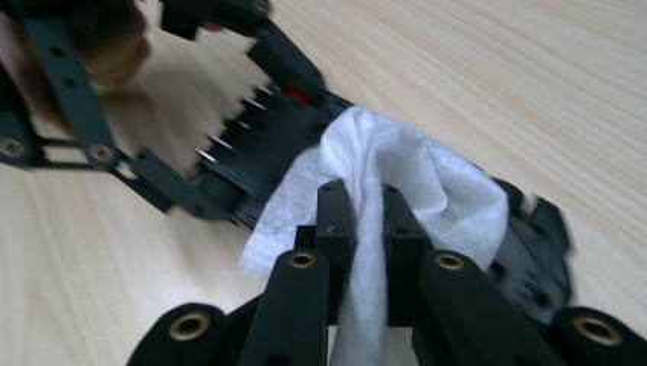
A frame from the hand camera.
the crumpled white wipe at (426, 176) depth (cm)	9.4
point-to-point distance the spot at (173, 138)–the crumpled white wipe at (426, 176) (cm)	15.4
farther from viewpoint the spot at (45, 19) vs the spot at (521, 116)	spot at (521, 116)
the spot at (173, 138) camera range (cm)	19.2
